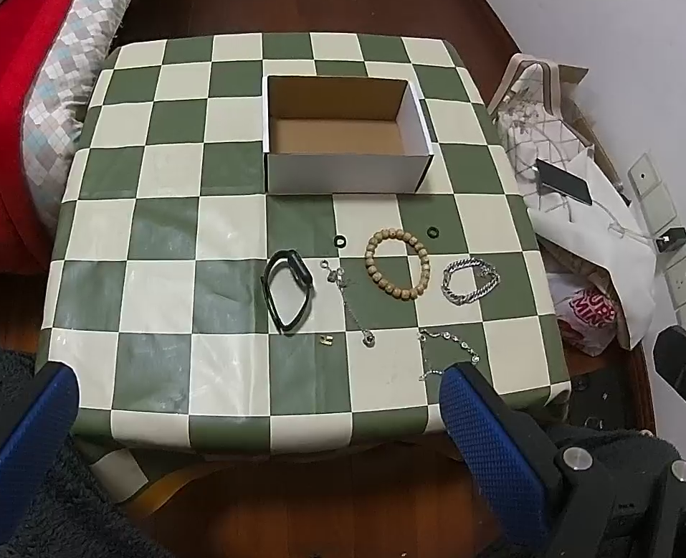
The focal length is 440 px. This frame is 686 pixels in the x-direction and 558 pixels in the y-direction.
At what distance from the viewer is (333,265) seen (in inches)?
18.09

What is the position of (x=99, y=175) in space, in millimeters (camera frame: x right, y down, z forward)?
(-288, -122, 458)

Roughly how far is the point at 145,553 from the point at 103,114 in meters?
0.530

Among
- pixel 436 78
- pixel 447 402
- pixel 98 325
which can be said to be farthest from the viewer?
pixel 436 78

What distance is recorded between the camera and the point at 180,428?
36.9 cm

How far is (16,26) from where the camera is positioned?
0.487 metres

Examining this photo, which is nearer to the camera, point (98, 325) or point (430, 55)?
point (98, 325)

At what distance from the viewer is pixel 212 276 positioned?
43.3 cm

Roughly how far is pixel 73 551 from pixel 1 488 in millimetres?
329

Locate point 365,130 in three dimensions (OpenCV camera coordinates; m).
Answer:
(0.033, -0.187, 0.537)

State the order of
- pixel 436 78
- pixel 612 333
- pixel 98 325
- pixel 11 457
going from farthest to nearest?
pixel 612 333
pixel 436 78
pixel 98 325
pixel 11 457

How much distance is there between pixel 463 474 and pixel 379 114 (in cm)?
69.1

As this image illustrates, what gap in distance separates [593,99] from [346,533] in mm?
1176

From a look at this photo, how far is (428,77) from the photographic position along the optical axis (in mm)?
601

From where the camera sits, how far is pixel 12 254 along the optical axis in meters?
0.575

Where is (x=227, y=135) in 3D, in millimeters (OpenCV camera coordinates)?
(-139, -176, 506)

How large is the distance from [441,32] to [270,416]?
1.460 metres

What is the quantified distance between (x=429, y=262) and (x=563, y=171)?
63.0 centimetres

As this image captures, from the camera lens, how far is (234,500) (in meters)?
0.726

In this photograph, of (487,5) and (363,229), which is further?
(487,5)

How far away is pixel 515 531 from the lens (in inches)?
2.99

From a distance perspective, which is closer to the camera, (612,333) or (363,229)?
(363,229)

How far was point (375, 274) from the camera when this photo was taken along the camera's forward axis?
457 millimetres
